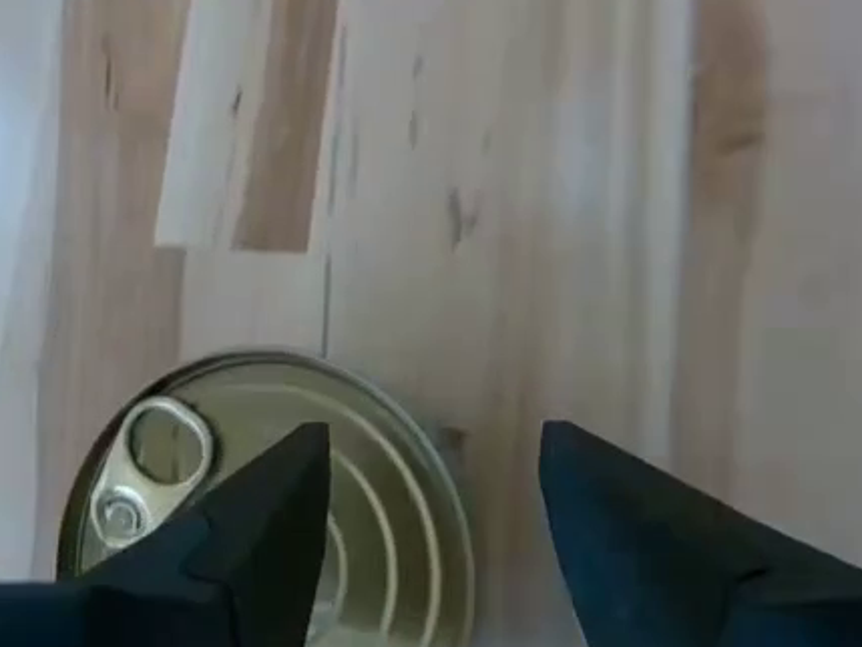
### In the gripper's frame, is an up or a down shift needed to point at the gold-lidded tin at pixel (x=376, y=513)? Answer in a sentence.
For pointing at the gold-lidded tin at pixel (x=376, y=513), the required vertical shift in the gripper's frame is down.

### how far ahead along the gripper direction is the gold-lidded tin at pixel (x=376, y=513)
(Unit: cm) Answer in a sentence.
Along the gripper's pointing direction, the gold-lidded tin at pixel (x=376, y=513) lies ahead of the fingertips by 1.4 cm.

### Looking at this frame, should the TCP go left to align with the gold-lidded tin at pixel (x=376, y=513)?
Yes.

